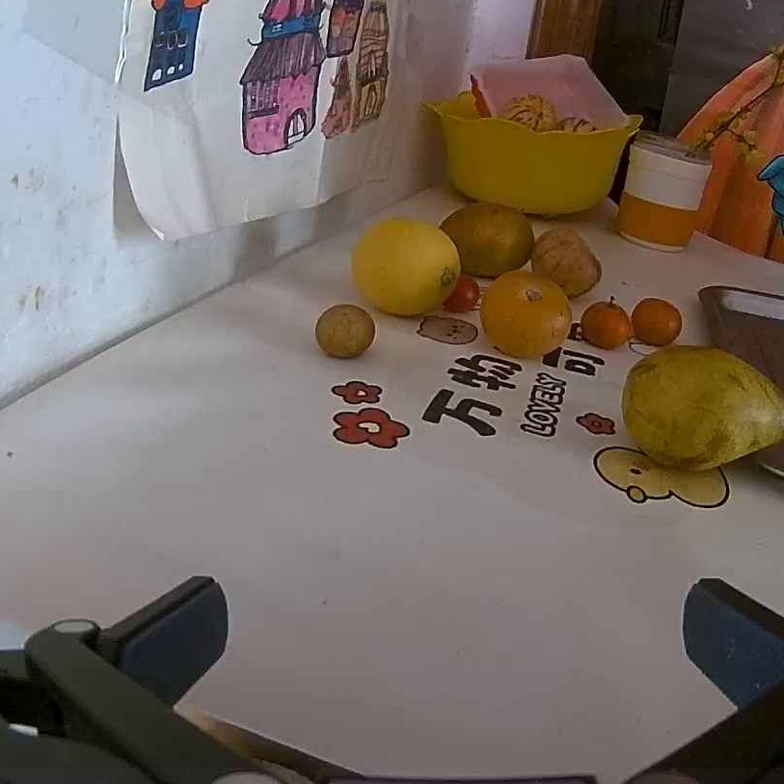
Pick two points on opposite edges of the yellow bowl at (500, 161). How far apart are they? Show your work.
Actual size ≈ 16.8 cm
Opposite edges: (446, 146), (616, 169)
Size in the image = √((616 - 446)² + (169 - 146)²) = 172 px
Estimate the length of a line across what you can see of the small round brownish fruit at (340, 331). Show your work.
Actual size ≈ 2.9 cm
Opposite edges: (314, 331), (375, 331)
Size in the image = 375 - 314 = 61 px
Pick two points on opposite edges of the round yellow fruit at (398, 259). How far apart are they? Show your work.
Actual size ≈ 5.8 cm
Opposite edges: (368, 229), (441, 302)
Size in the image = √((441 - 368)² + (302 - 229)²) = 103 px
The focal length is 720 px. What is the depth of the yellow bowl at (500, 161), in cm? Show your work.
Distance from the camera = focal length × actual size / size in the image = 720 × 16.8 / 172 = 70.3 cm
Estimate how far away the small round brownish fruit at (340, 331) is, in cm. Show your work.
Distance from the camera = focal length × actual size / size in the image = 720 × 2.9 / 61 = 34.2 cm
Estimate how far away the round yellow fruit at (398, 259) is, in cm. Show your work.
Distance from the camera = focal length × actual size / size in the image = 720 × 5.8 / 103 = 40.5 cm
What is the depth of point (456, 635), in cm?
19.8
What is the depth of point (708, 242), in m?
0.76
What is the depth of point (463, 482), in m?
0.27
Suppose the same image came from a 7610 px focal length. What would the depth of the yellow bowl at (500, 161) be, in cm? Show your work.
Distance from the camera = focal length × actual size / size in the image = 7610 × 16.8 / 172 = 743.3 cm
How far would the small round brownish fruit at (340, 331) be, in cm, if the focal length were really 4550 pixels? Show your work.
Distance from the camera = focal length × actual size / size in the image = 4550 × 2.9 / 61 = 216.3 cm
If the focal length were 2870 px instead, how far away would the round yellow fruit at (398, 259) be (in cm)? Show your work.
Distance from the camera = focal length × actual size / size in the image = 2870 × 5.8 / 103 = 161.6 cm
